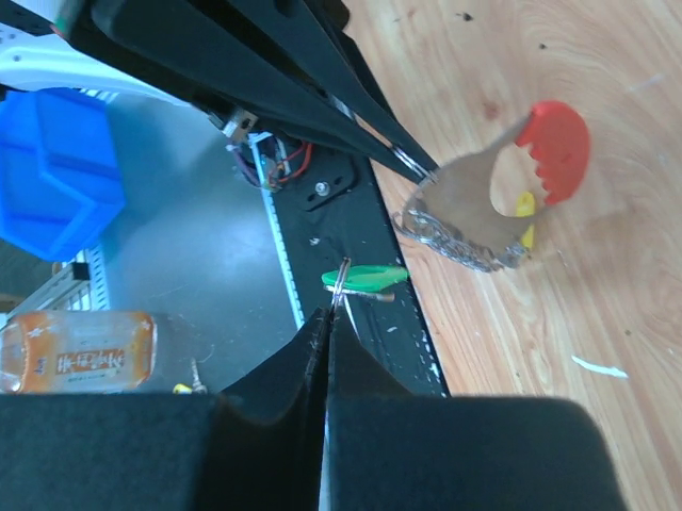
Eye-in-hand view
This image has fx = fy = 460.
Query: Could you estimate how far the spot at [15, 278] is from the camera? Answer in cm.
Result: Around 296.4 centimetres.
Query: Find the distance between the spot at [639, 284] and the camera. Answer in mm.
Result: Around 296 millimetres.
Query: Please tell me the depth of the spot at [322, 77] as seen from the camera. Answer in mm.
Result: I'd estimate 156 millimetres.
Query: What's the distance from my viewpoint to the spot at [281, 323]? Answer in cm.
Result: Depth: 47.4 centimetres.
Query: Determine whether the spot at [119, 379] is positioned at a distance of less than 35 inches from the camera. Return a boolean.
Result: True
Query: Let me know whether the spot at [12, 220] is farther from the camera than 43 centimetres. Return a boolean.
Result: True
